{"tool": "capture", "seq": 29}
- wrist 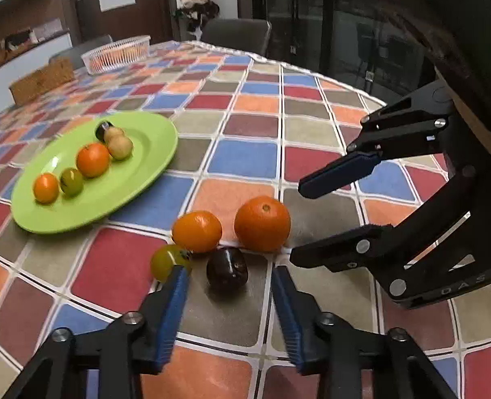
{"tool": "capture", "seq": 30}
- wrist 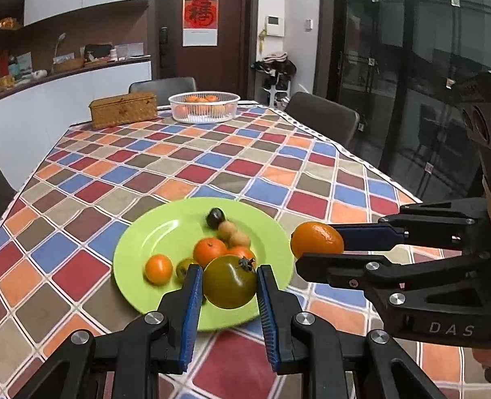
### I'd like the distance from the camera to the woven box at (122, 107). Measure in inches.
30.5 inches

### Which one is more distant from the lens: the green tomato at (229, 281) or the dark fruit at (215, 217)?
The dark fruit

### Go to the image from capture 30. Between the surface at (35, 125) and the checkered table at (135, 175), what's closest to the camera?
The checkered table at (135, 175)

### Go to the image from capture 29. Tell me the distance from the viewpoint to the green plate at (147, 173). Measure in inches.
8.6 inches

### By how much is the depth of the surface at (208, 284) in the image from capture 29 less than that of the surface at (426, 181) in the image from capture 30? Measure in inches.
40.0 inches

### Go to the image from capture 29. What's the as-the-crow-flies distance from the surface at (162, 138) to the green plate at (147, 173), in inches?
2.5 inches

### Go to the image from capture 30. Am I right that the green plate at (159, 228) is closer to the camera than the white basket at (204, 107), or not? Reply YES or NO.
YES

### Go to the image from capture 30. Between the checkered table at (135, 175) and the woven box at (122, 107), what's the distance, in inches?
18.1 inches

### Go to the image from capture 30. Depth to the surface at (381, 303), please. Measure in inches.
3.5 inches

